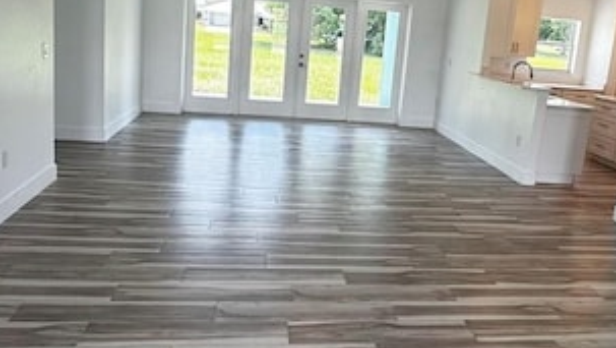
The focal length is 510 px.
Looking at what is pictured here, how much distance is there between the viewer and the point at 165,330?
2.56m

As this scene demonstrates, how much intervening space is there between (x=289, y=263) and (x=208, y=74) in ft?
17.9

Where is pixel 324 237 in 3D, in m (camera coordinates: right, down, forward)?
(0.13, 0.43, 3.72)

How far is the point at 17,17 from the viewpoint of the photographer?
3552mm

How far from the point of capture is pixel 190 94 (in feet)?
26.8

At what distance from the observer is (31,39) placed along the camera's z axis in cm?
384

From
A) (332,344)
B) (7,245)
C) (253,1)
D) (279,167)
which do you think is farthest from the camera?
(253,1)

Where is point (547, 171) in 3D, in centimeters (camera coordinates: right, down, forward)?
(259, -4, 542)

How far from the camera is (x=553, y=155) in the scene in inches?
211

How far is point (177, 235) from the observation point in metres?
3.60

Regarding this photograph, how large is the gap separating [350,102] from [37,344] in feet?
21.2

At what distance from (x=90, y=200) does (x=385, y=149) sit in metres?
3.66

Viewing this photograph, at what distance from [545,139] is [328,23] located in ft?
12.9

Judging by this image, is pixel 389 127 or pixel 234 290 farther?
pixel 389 127

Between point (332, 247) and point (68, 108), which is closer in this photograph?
point (332, 247)

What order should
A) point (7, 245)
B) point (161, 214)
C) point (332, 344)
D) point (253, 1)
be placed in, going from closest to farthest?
point (332, 344) → point (7, 245) → point (161, 214) → point (253, 1)

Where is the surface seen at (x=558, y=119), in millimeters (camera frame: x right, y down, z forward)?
(2638, -588, 5224)

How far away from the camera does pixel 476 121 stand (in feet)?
21.5

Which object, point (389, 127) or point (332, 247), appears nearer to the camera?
point (332, 247)

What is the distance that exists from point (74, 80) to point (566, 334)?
17.6 ft

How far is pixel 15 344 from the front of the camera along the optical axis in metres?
2.40

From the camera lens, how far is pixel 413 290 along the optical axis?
3.05 m

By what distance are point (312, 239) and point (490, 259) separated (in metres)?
1.23
